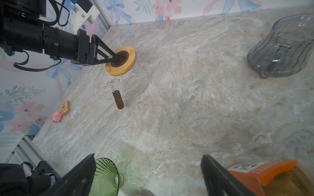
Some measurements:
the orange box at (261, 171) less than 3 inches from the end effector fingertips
No.
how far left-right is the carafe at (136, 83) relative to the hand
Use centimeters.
4.5 centimeters left.
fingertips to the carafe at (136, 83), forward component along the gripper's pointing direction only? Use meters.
0.345 meters.
